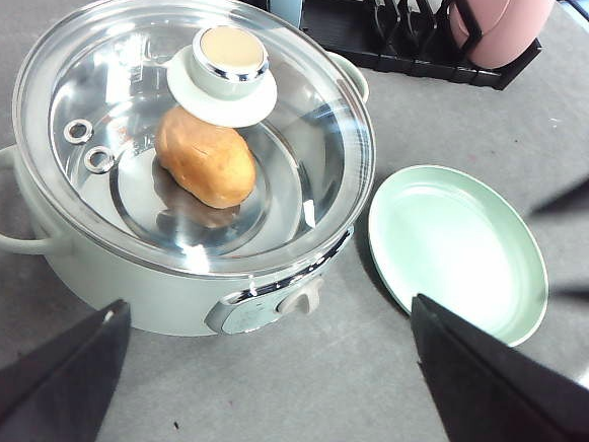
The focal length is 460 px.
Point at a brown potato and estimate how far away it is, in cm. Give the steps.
Location: (206, 158)
Opposite edges: (156, 140), (255, 181)
Span in pixels = √((255 − 156)² + (181 − 140)²) = 107 px
Physical span ≈ 8.4 cm
Depth = focal length × physical span ÷ span in pixels = 460 × 8.4 ÷ 107 = 36.1 cm
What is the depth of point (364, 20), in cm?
64.7
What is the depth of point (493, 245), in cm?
52.1
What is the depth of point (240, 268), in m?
0.270
